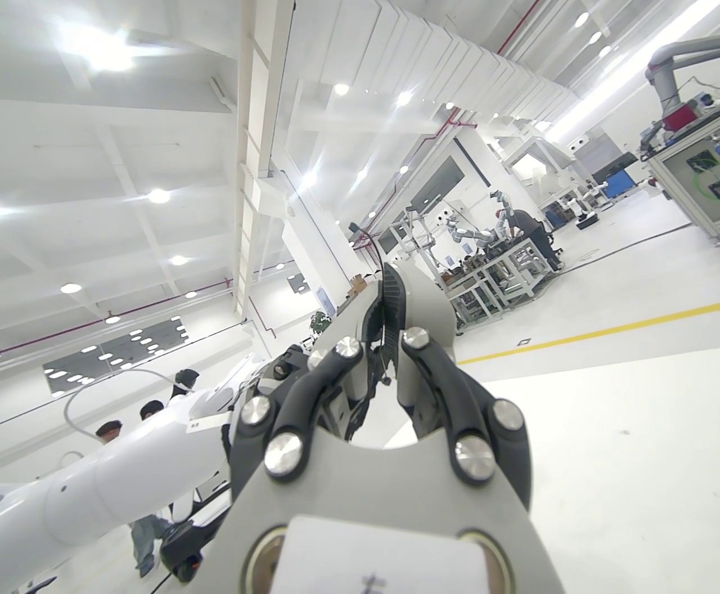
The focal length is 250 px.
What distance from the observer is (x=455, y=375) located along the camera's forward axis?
3.02 inches

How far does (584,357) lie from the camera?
5.785ft

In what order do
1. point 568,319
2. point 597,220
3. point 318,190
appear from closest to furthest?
point 568,319
point 318,190
point 597,220

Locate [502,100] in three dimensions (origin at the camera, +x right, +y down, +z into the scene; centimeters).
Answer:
(234.9, -343.5, 485.4)

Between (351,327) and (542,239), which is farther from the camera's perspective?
(542,239)

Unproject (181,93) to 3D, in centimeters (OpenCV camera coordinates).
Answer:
(-219.2, -202.9, 275.8)

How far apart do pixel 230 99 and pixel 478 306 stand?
450.9 cm

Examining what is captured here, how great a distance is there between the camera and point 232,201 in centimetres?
432.3

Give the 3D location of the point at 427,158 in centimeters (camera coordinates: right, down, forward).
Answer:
(108.6, -281.3, 591.2)

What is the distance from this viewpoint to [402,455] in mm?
62

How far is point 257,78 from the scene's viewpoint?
258.7cm

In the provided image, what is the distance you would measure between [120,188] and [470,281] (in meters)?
5.09

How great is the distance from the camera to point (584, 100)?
213.14 inches

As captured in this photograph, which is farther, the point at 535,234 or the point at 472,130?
the point at 472,130

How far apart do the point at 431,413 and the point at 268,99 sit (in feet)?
11.35

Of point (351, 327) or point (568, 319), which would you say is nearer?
point (351, 327)

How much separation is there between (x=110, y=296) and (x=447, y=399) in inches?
269.38

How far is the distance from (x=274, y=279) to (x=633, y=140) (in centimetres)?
829.6

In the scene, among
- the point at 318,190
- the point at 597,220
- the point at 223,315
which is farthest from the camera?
the point at 223,315

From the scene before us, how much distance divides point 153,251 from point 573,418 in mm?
5811

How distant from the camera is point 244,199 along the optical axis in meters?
4.17

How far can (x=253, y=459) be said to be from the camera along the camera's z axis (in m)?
0.06

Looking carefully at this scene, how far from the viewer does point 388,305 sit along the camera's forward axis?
11.4 cm
